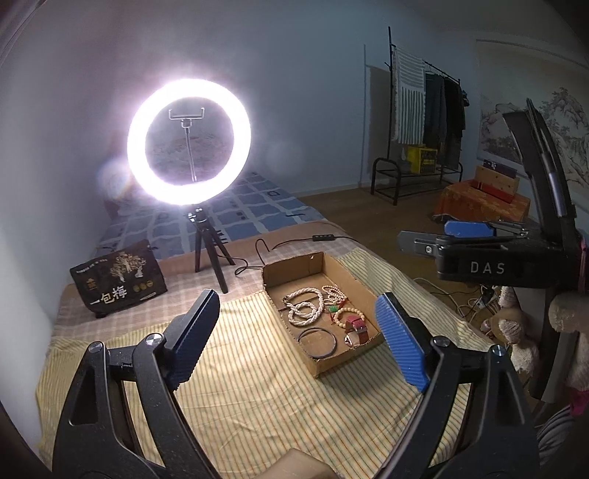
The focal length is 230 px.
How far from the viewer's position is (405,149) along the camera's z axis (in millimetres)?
2034

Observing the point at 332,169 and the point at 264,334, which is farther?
the point at 332,169

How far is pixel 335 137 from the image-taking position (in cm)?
196.9

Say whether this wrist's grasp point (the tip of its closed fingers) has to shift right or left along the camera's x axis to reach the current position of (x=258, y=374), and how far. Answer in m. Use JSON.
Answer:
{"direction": "left", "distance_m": 0.061}

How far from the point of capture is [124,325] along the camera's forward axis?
38.1 centimetres

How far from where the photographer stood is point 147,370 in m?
0.056

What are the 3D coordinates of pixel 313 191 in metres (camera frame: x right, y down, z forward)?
(0.171, -0.389, 2.128)

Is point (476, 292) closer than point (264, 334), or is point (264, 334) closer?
point (264, 334)

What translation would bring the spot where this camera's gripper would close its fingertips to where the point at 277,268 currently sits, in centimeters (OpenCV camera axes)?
(-4.1, 4.7, 38.3)

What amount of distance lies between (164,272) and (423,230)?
159.6 centimetres

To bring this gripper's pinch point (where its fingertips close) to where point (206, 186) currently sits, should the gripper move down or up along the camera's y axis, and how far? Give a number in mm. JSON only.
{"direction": "up", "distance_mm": 135}

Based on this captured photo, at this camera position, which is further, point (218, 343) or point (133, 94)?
point (133, 94)

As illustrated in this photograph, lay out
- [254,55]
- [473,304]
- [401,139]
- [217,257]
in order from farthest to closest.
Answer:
1. [401,139]
2. [254,55]
3. [473,304]
4. [217,257]

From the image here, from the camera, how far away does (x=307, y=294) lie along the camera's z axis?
49.4 centimetres

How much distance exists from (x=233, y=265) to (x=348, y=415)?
0.477m

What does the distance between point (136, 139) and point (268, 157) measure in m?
1.533

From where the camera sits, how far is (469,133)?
2244mm

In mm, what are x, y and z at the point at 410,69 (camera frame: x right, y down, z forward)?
(1075, -1523, 1505)

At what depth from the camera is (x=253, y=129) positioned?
1.627 metres

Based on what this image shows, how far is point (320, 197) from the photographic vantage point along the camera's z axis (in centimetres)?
207.1

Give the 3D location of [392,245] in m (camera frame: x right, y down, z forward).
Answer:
(0.600, 0.081, 1.312)

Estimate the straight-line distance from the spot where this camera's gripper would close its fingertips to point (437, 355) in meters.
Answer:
0.086

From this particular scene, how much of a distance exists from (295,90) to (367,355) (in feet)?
6.178

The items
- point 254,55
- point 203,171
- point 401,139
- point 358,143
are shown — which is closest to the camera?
point 203,171

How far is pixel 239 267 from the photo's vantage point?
60.5 centimetres

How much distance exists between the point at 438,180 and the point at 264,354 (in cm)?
329.5

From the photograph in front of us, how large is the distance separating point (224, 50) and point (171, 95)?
1.423 m
